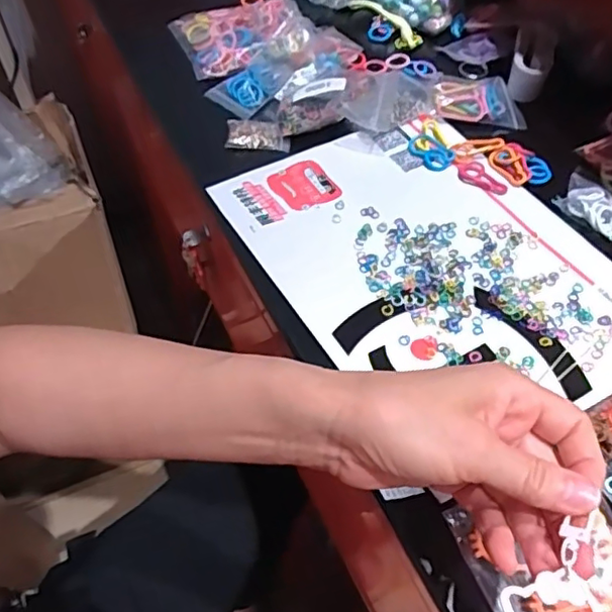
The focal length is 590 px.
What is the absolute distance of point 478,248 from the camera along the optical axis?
48.4 cm

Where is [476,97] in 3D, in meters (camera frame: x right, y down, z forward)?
(0.162, -0.196, 0.580)

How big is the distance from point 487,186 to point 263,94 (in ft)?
0.771

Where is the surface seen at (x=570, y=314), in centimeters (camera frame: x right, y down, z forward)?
(19.7, 0.8, 44.1)

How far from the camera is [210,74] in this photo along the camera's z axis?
0.625 meters

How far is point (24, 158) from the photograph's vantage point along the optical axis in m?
0.860

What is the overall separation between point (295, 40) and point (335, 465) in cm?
49.9

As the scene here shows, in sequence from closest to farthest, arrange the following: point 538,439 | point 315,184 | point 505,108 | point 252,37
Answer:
1. point 538,439
2. point 315,184
3. point 505,108
4. point 252,37

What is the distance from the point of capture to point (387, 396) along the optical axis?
0.259 m

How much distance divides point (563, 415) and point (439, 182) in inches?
11.83

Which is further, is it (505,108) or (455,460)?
(505,108)

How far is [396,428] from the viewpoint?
0.251 m

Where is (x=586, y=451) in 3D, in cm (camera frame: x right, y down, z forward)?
(13.1, 6.9, 27.1)

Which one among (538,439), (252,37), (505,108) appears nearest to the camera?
(538,439)

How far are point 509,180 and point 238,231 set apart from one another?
0.794 feet

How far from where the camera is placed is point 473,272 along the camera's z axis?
46.7 centimetres

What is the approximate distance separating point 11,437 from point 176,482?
1.107ft

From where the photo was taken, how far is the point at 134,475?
112.8 centimetres

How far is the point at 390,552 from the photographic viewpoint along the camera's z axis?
1.072m

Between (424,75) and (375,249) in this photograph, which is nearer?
(375,249)

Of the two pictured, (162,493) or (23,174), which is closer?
(162,493)

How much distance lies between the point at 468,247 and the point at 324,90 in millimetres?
201

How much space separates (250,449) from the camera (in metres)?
0.296
